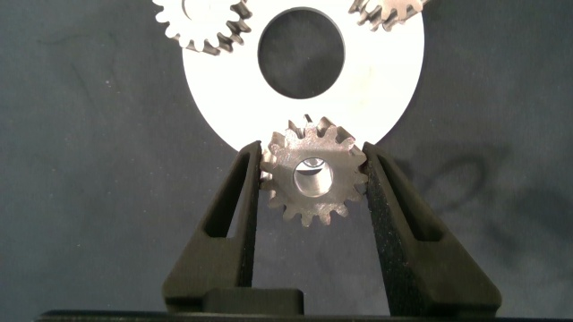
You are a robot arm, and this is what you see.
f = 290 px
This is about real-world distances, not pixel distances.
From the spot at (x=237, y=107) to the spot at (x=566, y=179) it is twenty-two centimetres.
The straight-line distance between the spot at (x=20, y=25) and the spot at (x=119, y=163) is ten centimetres.
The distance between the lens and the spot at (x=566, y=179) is nineteen centimetres.
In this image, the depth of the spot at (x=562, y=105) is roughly eighteen centimetres.
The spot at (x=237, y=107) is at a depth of eighteen centimetres.
